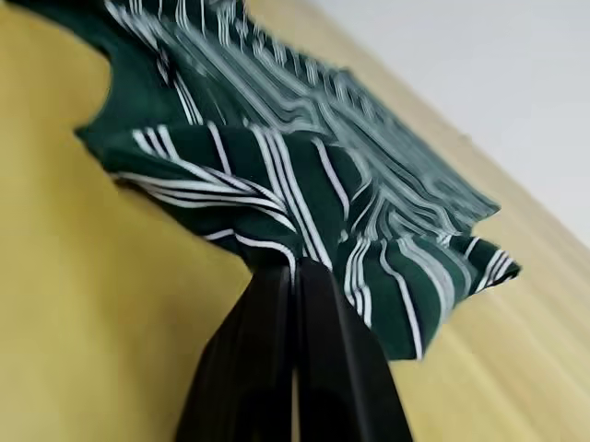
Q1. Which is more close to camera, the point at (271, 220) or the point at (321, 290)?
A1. the point at (321, 290)

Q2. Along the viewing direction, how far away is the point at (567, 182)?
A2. 21.1 inches

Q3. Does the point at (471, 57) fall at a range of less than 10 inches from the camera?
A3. no

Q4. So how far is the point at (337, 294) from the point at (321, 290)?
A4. 0.2 inches

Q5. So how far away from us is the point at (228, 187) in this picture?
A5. 4.7 inches

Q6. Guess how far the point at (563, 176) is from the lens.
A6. 21.1 inches

